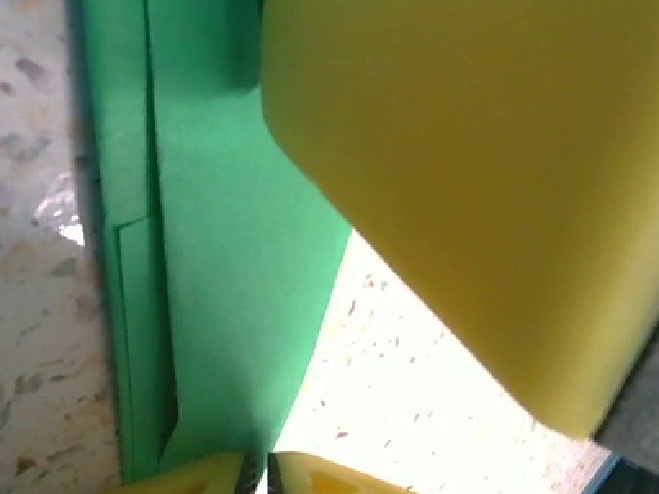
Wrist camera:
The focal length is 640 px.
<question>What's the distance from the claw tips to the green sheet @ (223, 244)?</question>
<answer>The gap is 4.1 cm.</answer>
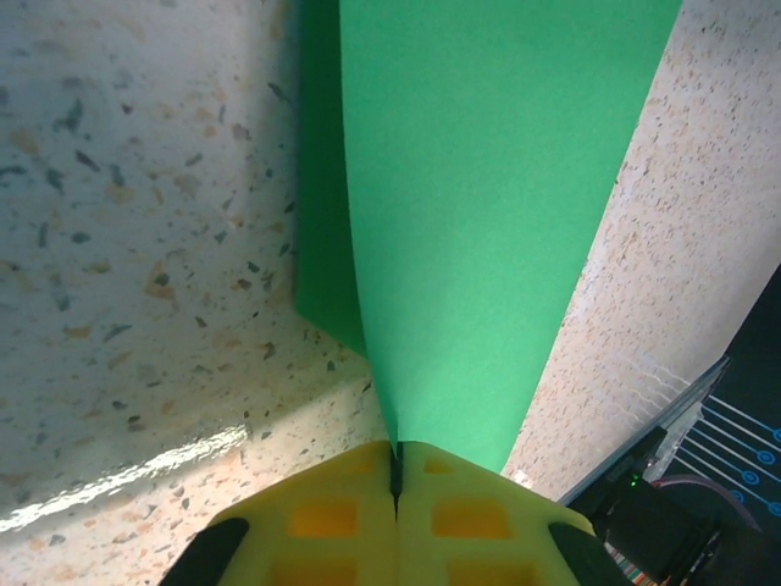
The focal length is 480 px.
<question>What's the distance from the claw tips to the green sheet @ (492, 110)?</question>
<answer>The gap is 7.0 cm.</answer>
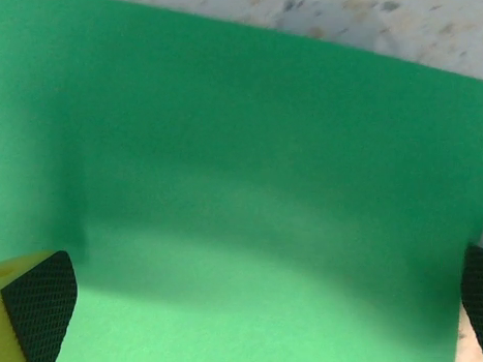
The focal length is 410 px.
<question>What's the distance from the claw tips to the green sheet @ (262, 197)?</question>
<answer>The gap is 1.7 cm.</answer>
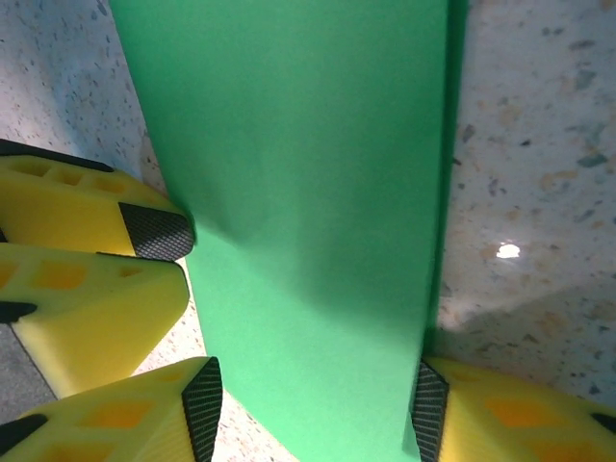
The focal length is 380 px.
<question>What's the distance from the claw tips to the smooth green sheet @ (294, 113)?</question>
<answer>The gap is 6.2 cm.</answer>
